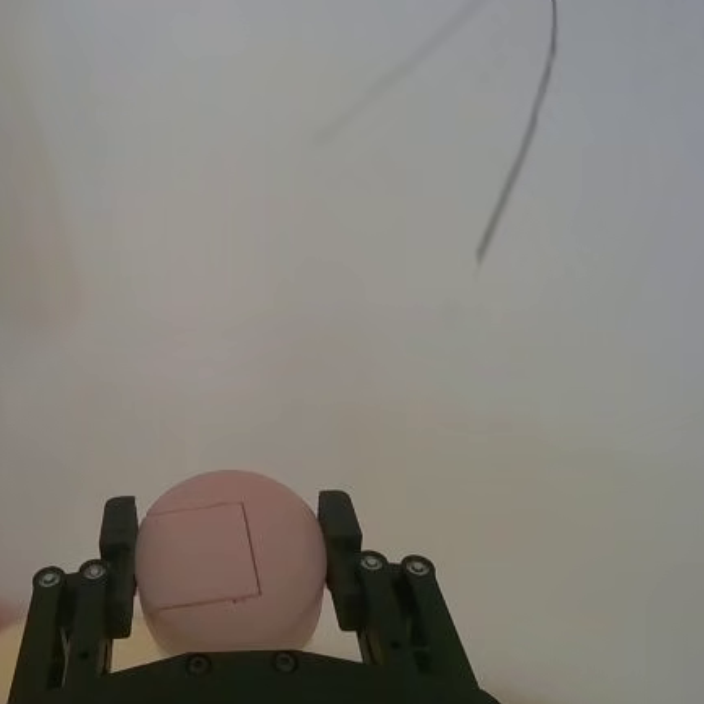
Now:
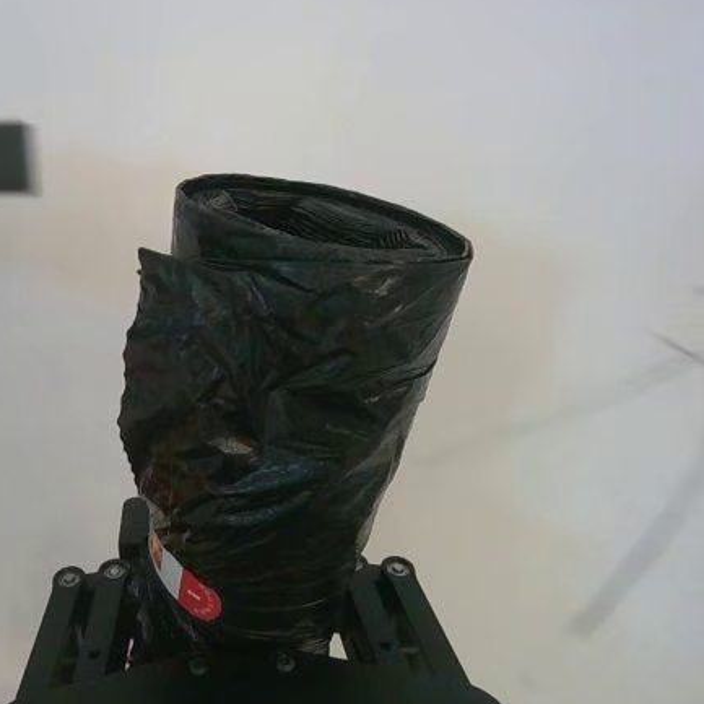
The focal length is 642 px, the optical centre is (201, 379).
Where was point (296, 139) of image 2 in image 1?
out of view
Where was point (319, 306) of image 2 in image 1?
moved
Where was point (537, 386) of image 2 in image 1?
[373, 37]
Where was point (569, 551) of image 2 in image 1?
[440, 180]
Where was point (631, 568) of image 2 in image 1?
[491, 176]
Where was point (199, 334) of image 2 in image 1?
moved
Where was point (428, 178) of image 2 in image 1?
out of view
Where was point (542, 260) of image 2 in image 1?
out of view
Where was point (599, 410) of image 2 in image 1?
[427, 40]
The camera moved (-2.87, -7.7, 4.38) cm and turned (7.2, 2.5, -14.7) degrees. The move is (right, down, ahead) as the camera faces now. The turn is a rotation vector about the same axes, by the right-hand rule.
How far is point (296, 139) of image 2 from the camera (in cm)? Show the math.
Match in image 1: out of view, so can't triangulate
Depth ≈ 20.8 cm
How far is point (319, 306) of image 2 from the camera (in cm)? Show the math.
Match in image 1: it moved, so can't triangulate
Depth ≈ 8.5 cm
